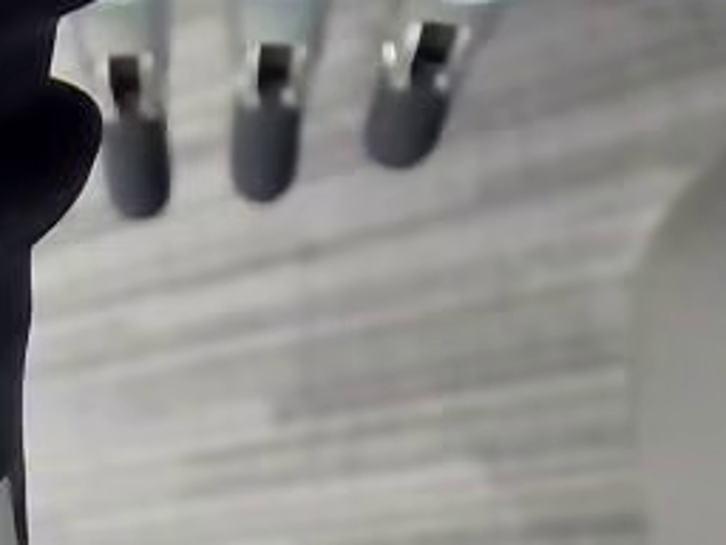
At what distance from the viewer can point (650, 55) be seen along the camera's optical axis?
60.5 centimetres

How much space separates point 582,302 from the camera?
60.5cm

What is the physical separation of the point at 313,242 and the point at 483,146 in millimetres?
139

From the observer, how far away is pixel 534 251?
613mm

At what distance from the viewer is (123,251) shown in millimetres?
678

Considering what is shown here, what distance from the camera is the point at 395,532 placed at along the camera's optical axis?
0.623 metres

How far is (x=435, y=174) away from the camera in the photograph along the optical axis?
632 millimetres

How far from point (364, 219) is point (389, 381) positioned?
120 mm

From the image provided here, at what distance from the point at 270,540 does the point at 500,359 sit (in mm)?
220

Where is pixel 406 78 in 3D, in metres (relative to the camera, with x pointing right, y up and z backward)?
(0.008, 0.039, -0.178)

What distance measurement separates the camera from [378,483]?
62.8 centimetres

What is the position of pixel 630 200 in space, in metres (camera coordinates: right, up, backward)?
(0.175, 0.048, -0.602)

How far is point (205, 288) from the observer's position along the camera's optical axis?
2.174 ft

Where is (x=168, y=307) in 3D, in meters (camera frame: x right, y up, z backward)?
(-0.156, -0.028, -0.668)

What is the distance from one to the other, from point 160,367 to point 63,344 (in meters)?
0.092

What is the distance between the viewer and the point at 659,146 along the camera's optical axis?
60.1 cm

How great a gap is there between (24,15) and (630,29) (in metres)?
0.607

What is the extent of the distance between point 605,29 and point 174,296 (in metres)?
0.364
